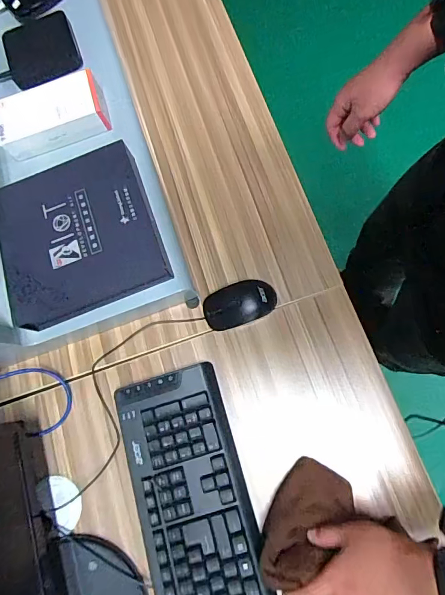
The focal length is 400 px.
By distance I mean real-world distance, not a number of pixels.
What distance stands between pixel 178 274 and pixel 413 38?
39.2 centimetres

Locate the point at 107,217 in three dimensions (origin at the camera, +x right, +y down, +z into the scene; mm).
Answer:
(-150, -106, 516)

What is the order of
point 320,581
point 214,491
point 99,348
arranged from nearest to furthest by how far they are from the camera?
point 320,581 → point 214,491 → point 99,348

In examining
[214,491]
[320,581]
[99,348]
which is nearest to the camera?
[320,581]

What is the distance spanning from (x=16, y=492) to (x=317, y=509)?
39.9 centimetres

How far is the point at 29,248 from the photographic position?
529mm

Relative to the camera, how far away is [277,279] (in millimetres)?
606

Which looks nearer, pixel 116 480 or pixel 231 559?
pixel 231 559

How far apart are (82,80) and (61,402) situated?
0.474 meters

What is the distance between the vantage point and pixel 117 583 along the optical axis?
1.771 feet

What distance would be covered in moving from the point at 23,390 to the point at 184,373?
249 mm

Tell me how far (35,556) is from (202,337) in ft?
1.139

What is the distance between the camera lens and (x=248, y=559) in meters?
0.514

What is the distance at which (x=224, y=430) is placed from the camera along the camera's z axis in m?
0.547

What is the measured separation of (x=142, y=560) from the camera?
546mm

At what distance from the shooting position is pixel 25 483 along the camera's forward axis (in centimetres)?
57.7

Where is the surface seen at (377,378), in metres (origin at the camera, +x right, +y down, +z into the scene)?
(0.217, 0.110, 0.573)

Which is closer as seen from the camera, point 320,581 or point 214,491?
point 320,581

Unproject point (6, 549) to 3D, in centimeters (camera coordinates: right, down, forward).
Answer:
(-27.5, 31.7, 54.6)

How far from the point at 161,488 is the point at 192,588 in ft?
0.373

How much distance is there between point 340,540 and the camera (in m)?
0.477

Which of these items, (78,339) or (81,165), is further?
(78,339)

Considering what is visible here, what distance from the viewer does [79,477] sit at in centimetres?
57.7
